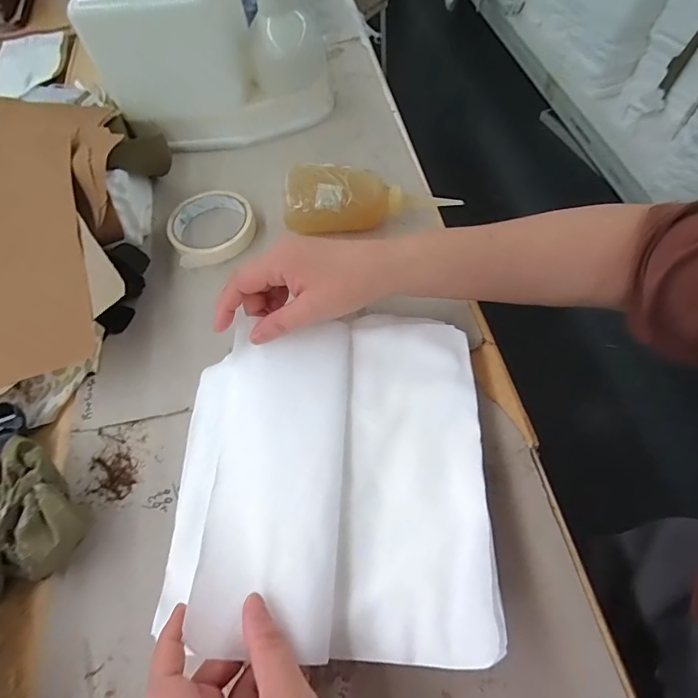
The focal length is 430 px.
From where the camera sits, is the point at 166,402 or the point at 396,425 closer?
the point at 396,425

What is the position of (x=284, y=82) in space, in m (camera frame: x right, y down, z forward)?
(-0.078, -0.323, 0.521)

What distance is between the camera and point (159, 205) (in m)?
0.518

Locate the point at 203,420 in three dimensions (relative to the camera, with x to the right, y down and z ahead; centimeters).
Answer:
(-11.1, 5.5, 32.9)

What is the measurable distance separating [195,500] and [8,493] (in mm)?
128

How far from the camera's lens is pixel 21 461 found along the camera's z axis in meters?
0.306

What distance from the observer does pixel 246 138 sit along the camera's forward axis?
54.1 centimetres

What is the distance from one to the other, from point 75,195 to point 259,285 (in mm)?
220

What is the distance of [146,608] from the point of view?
306 mm

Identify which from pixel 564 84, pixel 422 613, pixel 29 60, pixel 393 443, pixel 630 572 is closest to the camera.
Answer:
pixel 422 613

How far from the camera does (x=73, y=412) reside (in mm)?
381

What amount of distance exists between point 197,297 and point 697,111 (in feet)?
4.353

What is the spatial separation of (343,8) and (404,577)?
0.795 m

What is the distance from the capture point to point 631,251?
1.050 feet

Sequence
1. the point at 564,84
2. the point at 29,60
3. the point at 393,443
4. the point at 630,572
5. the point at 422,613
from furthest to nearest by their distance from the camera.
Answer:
the point at 564,84
the point at 29,60
the point at 630,572
the point at 393,443
the point at 422,613

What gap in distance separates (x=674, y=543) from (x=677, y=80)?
57.76 inches

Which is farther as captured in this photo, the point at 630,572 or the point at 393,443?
the point at 630,572

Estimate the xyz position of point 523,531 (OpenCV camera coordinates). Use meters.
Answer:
(0.122, 0.127, 0.300)

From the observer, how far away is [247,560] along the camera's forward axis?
0.876 feet

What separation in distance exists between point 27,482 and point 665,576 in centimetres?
48.4

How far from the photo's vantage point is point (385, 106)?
0.555 m

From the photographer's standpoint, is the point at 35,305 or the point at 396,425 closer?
the point at 396,425

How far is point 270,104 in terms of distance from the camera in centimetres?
53.1
